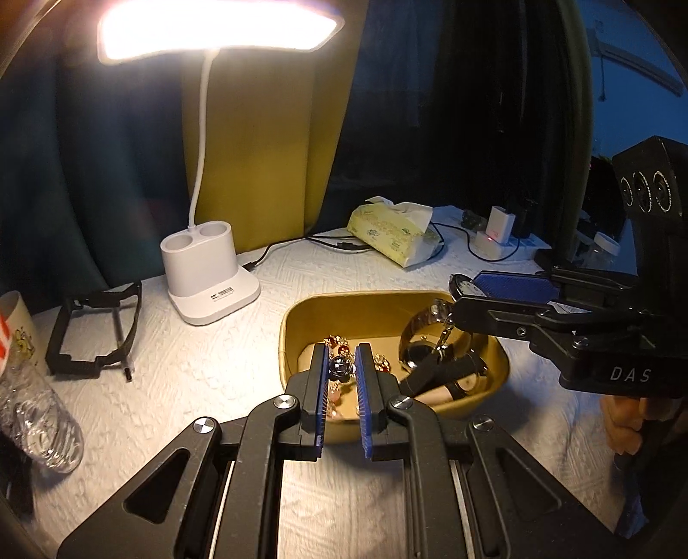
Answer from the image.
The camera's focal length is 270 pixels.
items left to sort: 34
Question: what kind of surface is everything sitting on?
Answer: a table with a white textured cloth

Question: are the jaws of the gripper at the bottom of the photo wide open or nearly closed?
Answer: they're nearly closed, with just a small gap between the tips.

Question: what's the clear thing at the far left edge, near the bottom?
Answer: it looks like a clear plastic bottle.

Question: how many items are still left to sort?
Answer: there are 34 items left to sort.

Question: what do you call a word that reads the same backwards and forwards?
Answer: a palindrome

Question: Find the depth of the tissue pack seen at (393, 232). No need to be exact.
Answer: 35 cm

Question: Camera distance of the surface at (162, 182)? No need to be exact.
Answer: 27 cm

